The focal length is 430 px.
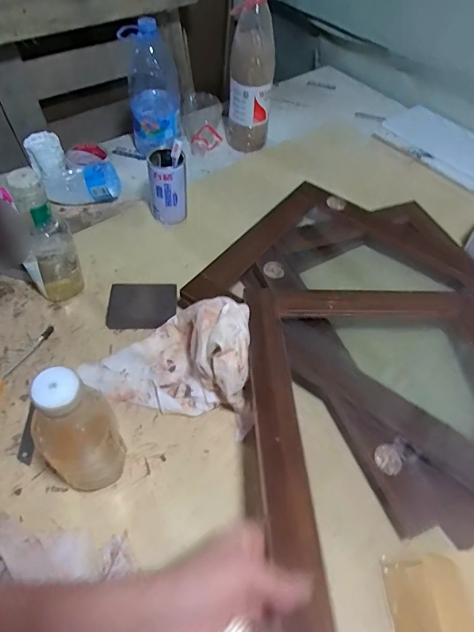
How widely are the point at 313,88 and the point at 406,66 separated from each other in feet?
0.775

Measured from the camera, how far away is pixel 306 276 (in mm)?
714

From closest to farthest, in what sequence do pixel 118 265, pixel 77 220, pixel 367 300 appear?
pixel 367 300 → pixel 118 265 → pixel 77 220

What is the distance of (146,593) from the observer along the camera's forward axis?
32.0 cm

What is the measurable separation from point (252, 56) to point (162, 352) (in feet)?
1.939

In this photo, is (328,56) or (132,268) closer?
(132,268)

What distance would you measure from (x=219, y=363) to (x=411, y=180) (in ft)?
2.141

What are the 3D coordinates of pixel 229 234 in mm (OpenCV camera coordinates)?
(-13, -143, 753)

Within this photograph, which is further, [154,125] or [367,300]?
[154,125]

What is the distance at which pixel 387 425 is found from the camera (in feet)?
1.719

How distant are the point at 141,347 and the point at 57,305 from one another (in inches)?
6.26

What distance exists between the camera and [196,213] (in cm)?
79.2

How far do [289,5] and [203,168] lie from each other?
699 millimetres

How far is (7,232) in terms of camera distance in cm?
77.9

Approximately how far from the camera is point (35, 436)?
38.4 cm

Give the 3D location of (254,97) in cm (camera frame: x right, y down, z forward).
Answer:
(3.6, -44.2, 87.0)

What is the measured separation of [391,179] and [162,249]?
20.50 inches

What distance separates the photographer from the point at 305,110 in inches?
43.90

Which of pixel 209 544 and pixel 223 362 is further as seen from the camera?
pixel 223 362

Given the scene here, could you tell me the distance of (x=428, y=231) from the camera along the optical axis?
753mm

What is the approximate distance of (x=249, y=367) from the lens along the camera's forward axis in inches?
20.31

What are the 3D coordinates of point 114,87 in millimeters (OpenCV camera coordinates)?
(-345, -642, 1207)

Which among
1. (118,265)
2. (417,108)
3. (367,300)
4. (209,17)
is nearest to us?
(367,300)
